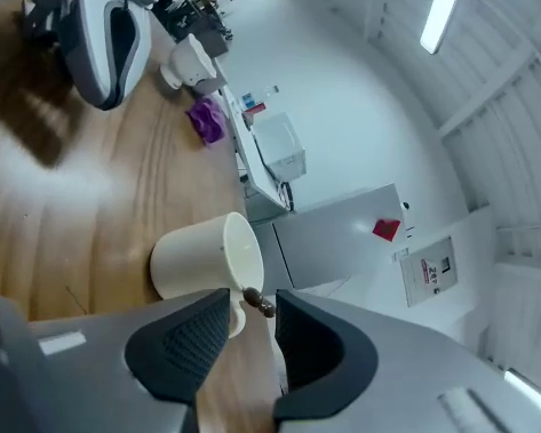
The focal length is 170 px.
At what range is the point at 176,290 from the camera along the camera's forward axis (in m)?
0.131

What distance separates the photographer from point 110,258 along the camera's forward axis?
10.7 centimetres

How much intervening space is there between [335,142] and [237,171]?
1367 mm

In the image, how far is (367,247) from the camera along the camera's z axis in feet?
3.236

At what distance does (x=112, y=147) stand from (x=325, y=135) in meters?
1.760

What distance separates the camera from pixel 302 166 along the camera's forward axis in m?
1.133

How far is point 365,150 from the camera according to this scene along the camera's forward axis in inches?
58.30

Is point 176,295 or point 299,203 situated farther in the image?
point 299,203

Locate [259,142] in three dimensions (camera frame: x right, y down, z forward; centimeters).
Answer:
(-6.5, -44.9, 98.9)

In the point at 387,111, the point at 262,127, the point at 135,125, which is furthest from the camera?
the point at 387,111

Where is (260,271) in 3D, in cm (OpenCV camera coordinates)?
(-1.1, 5.9, 18.0)

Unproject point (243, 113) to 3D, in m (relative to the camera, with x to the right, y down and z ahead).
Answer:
(-0.144, -0.568, 0.858)

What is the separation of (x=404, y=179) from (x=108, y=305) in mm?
1920

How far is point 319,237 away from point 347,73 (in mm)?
1923

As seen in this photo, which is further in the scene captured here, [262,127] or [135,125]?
[262,127]

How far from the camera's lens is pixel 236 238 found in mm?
166

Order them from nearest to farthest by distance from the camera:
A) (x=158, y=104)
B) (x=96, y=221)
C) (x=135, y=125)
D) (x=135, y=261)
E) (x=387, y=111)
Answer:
1. (x=96, y=221)
2. (x=135, y=261)
3. (x=135, y=125)
4. (x=158, y=104)
5. (x=387, y=111)

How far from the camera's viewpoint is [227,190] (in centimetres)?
41.0

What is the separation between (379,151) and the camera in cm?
145.2

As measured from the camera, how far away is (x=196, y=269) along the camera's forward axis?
12.4 centimetres

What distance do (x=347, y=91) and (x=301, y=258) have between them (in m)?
1.792

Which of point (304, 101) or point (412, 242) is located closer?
point (412, 242)

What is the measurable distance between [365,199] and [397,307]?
0.985 metres
